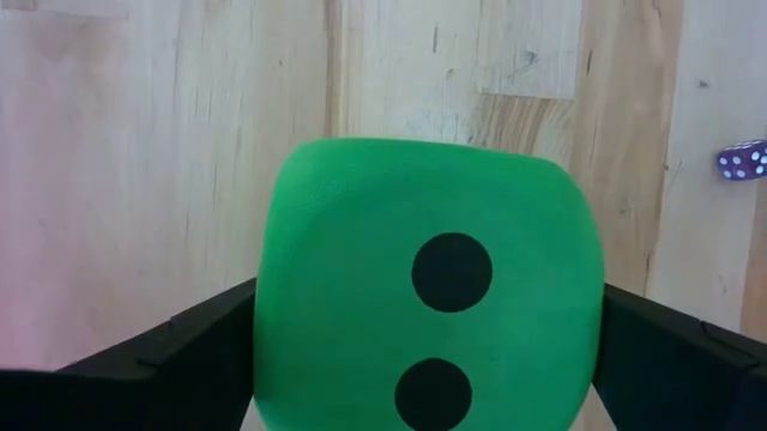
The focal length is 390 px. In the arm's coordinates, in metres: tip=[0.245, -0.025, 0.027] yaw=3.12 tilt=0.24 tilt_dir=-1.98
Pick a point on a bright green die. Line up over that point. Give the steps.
Bright green die: at (429, 292)
Going straight down, the gripper lands at: (422, 286)
Error right in the image ≈ -0.003 m
Error up in the image ≈ 0.008 m
Image right, in the arm's axes = (cos(yaw), sin(yaw)) = (cos(3.12), sin(3.12)) = (-1.000, 0.022)
Image up, in the arm's axes = (-sin(yaw), cos(yaw)) = (-0.022, -1.000)
Move = error right × image right + error up × image up = -0.003 × (-1.000, 0.022) + 0.008 × (-0.022, -1.000) = (0.003, -0.008) m
Target = tip + move = (0.245, -0.025) + (0.003, -0.008) = (0.248, -0.033) m
Distance to move = √(0.003² + (-0.008)²) = 0.009 m
Lined up before the move (within 0.02 m)? 0.009 < 0.02, so yes
